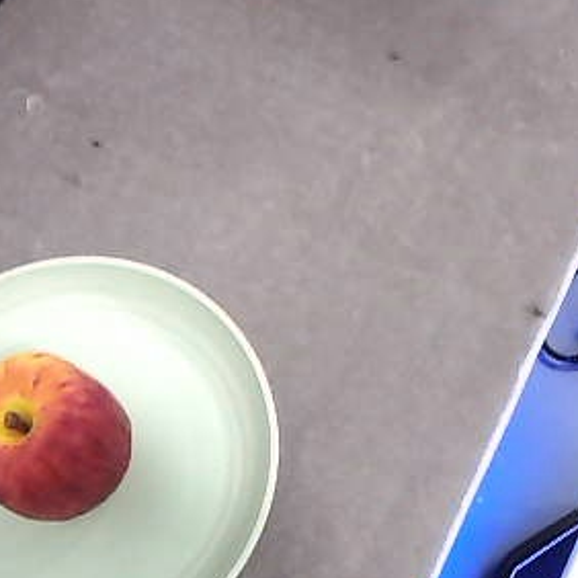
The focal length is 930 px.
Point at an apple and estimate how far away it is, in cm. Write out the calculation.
Location: (44, 435)
Edge pixels: (2, 505), (85, 373)
Size in the image = √((85 − 2)² + (505 − 373)²) = 156 px
Real size ≈ 6.8 cm
Depth = focal length × real size ÷ size in the image = 930 × 6.8 ÷ 156 = 40.5 cm
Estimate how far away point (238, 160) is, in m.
0.491
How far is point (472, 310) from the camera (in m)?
0.451
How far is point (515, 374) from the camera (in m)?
0.440
